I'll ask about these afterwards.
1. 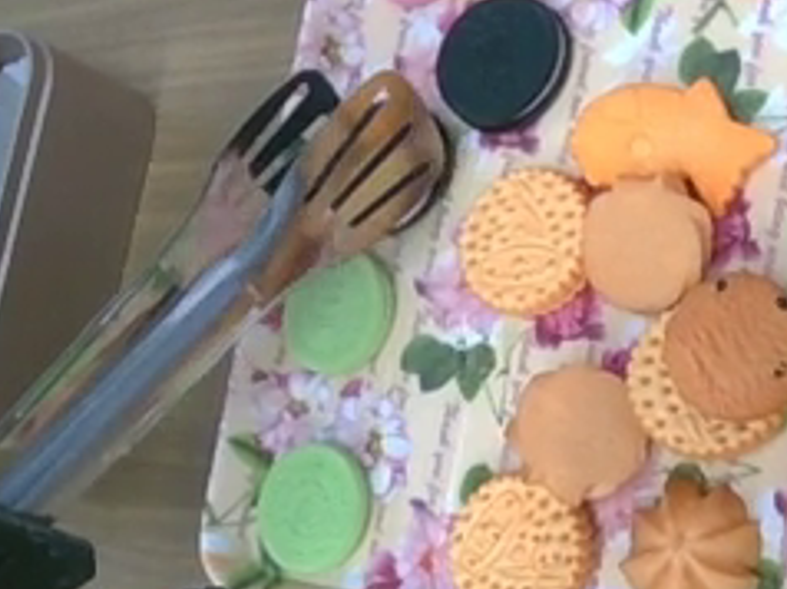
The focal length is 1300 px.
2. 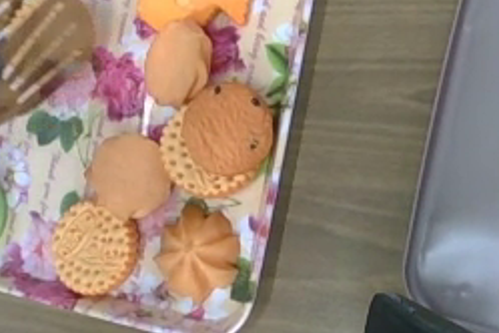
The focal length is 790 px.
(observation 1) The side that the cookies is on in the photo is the right.
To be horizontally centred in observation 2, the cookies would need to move right.
